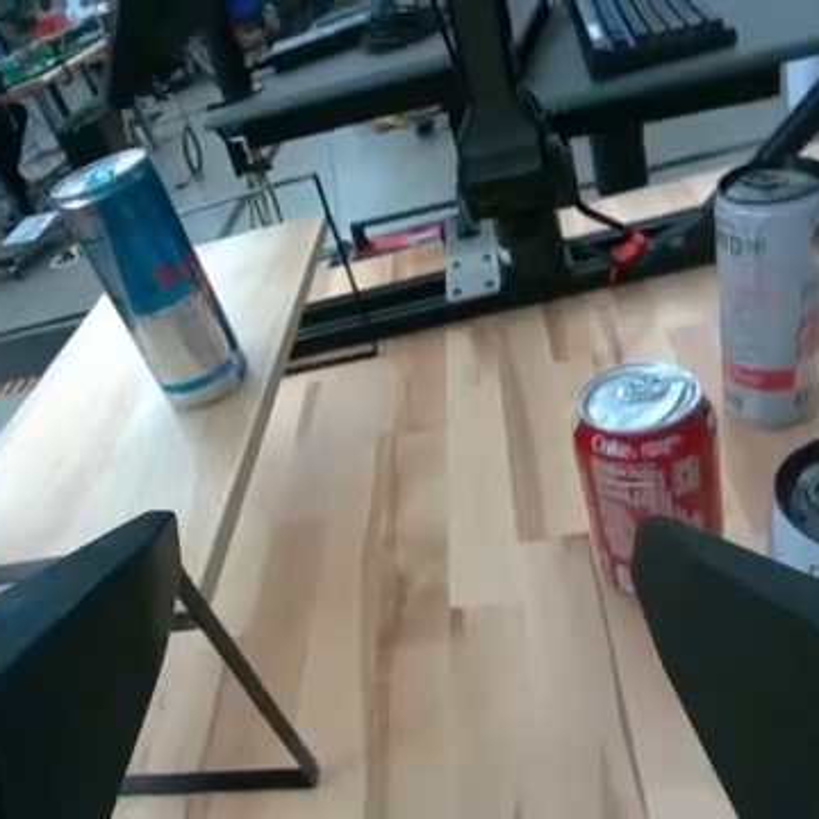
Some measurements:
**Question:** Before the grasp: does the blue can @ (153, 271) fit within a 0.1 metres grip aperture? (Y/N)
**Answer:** Y.

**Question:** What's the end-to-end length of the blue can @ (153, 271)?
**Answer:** 0.138 metres.

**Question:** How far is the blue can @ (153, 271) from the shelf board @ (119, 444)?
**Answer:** 0.103 metres.

